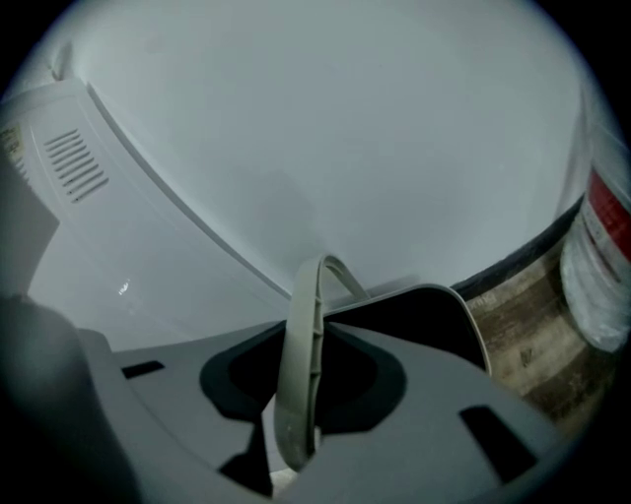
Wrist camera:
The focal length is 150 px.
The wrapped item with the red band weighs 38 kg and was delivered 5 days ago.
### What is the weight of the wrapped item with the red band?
38 kg

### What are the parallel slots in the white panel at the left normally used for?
Letting air through

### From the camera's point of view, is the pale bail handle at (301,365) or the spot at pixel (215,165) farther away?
The spot at pixel (215,165).

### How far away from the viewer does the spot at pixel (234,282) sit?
18.5 cm.

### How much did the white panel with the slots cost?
The photo can't tell us what it cost.

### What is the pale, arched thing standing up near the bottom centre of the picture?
It looks like a curved plastic handle.

